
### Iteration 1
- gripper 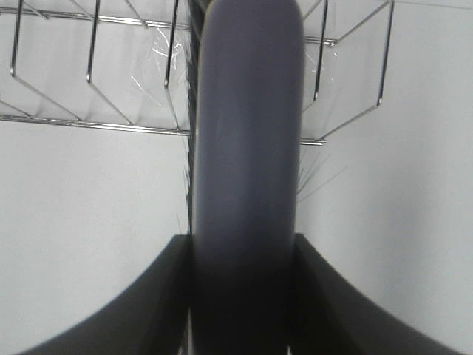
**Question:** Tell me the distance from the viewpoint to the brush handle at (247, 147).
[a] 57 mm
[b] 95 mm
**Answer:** b

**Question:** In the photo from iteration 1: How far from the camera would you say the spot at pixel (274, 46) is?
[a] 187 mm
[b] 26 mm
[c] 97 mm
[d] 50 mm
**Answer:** c

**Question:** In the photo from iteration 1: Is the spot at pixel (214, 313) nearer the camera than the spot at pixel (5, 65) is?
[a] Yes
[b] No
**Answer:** a


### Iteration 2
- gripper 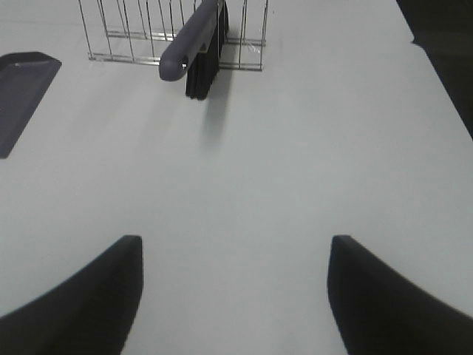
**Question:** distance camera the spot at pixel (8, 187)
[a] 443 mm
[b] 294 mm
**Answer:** a

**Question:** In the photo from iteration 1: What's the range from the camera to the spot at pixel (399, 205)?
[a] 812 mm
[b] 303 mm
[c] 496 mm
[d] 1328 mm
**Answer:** b

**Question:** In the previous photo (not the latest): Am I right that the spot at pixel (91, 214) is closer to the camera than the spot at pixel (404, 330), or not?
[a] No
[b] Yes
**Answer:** a

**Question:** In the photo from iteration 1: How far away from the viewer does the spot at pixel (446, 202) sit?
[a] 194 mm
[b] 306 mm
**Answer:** b

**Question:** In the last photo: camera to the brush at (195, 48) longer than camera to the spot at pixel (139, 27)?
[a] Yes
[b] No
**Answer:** b

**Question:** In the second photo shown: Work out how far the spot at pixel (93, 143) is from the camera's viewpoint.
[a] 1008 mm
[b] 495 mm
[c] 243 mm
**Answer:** b

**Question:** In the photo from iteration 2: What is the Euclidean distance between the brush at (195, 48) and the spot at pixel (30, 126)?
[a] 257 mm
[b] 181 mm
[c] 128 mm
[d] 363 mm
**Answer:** a

